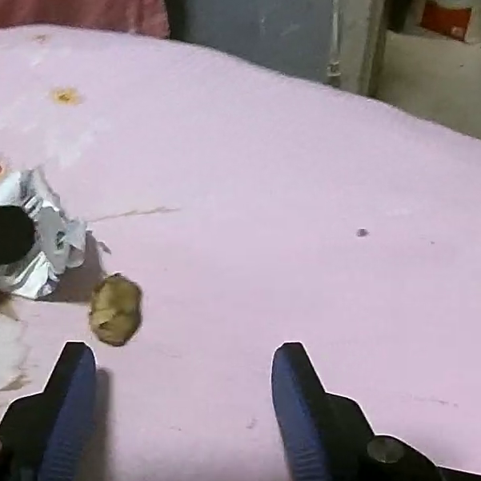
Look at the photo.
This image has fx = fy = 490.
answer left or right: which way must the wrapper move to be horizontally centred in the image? right
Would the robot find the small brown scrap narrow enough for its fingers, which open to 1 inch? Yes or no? yes
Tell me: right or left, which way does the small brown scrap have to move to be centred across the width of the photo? right
